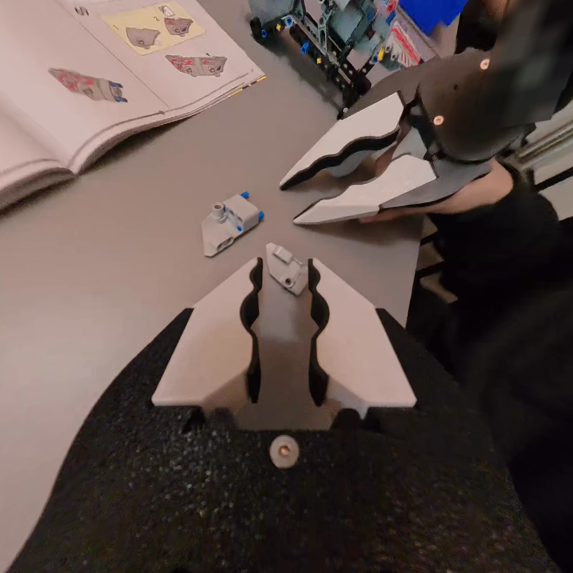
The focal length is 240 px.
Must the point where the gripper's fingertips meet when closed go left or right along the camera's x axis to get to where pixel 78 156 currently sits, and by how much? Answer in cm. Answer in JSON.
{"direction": "left", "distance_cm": 11.6}

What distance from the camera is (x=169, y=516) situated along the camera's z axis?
41mm

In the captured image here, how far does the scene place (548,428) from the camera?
0.552 ft

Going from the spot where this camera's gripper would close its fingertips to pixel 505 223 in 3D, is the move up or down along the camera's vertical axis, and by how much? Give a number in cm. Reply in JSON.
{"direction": "up", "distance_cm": 4.6}

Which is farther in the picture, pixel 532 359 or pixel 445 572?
pixel 532 359

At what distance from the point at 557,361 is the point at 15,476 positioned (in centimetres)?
33.5

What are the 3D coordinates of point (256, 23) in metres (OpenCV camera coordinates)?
(-0.028, -0.246, 0.225)

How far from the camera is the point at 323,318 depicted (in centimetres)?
9.7

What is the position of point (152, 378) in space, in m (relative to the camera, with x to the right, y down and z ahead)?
(-0.038, 0.026, 0.068)

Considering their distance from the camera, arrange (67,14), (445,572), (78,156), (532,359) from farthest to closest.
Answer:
(532,359)
(67,14)
(78,156)
(445,572)

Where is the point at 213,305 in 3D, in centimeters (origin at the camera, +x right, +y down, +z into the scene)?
(-2.9, 0.8, 9.7)

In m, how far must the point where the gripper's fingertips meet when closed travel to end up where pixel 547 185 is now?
0.968

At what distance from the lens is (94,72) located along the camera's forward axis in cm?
14.8

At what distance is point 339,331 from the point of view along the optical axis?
0.280 ft

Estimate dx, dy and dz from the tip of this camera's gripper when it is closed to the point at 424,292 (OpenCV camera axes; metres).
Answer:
(0.173, 0.022, 0.148)

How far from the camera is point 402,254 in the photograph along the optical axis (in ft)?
0.823

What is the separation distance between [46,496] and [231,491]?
0.395ft

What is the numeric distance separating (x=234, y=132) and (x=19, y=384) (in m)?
0.206

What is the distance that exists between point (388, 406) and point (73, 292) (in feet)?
0.500

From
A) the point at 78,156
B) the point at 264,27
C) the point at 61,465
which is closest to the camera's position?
the point at 61,465

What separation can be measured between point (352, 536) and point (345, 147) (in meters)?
0.199

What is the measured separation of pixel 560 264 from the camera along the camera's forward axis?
0.237 meters

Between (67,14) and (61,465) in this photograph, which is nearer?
(61,465)

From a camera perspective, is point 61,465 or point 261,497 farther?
point 61,465

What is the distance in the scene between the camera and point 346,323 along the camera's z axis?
0.089 meters

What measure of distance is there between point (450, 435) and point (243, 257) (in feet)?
0.477

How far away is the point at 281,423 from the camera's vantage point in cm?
15.3
